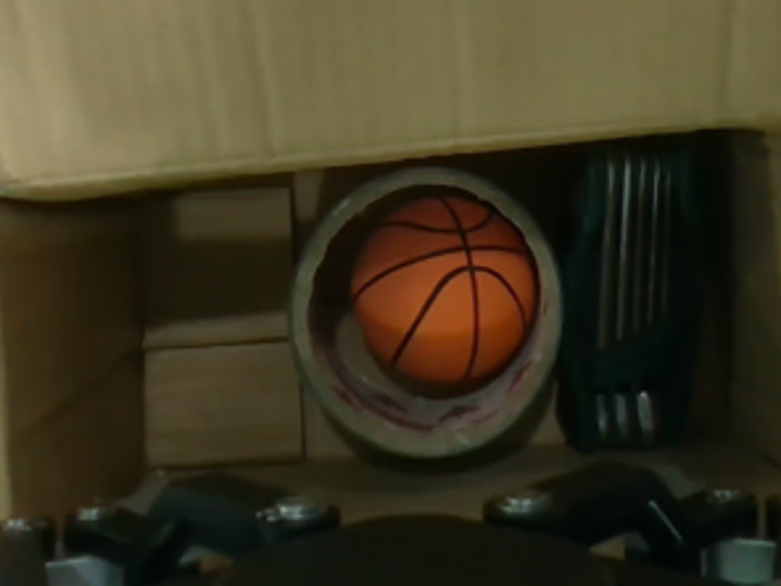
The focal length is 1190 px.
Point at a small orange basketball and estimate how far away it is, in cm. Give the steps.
Location: (444, 286)
Endpoints: (378, 359), (512, 224)
Apparent span = √((512 - 378)² + (359 - 224)²) = 190 px
Real span ≈ 5.9 cm
Distance = focal length × real span / apparent span = 1190 × 5.9 / 190 = 37.0 cm
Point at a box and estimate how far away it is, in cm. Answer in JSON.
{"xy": [370, 35], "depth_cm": 26.4}
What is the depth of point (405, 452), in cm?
36.0
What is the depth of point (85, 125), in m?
0.273
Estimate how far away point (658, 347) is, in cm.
39.3
